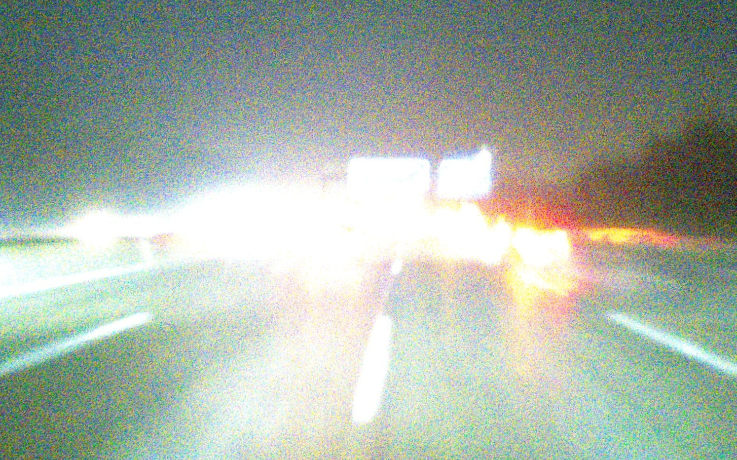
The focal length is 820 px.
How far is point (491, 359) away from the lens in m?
8.81

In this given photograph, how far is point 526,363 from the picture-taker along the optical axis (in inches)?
338

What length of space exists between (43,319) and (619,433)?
365 inches

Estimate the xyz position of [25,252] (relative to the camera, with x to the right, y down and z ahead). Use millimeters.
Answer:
(-8352, 510, 20318)

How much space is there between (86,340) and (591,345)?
6264mm

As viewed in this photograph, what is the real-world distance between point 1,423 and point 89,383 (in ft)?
4.86

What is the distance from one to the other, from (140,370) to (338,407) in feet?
8.05

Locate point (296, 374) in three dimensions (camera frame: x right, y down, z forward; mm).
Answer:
(-687, 1320, 7936)

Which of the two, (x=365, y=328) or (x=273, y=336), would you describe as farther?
(x=365, y=328)

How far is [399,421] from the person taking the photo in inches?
249

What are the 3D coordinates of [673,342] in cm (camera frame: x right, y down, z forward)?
(398, 140, 1056)

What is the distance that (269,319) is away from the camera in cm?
1221

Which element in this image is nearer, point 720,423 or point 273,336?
point 720,423

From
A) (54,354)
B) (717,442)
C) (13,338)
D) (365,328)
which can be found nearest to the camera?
(717,442)

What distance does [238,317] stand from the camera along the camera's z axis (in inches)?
498

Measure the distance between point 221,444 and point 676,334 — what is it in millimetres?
7588

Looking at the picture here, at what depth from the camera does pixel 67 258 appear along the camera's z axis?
73.7ft

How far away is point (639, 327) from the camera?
11948 millimetres

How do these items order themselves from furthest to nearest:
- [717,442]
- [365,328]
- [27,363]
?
[365,328] > [27,363] > [717,442]

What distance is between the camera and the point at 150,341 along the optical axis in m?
10.0

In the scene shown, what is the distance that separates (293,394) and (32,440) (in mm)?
2166

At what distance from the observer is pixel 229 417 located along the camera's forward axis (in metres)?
6.27

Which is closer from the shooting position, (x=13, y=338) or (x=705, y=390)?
(x=705, y=390)
